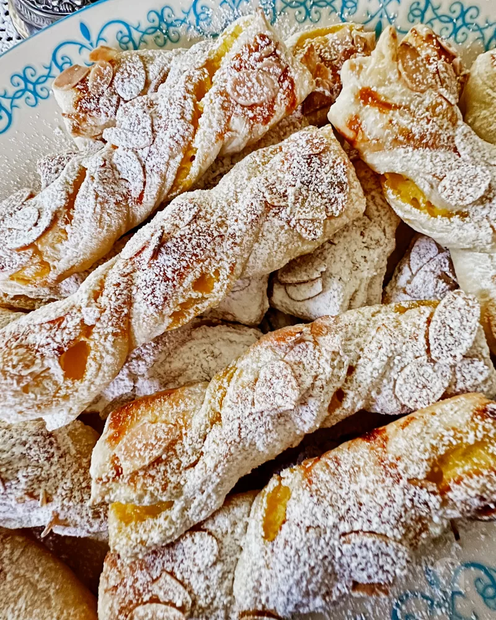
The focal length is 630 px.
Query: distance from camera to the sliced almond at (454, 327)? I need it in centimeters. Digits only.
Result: 15.9
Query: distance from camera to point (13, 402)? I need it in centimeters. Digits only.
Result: 15.5
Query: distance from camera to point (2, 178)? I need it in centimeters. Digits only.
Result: 21.5
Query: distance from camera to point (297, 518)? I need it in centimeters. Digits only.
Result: 15.5
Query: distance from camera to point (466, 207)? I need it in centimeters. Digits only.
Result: 16.7
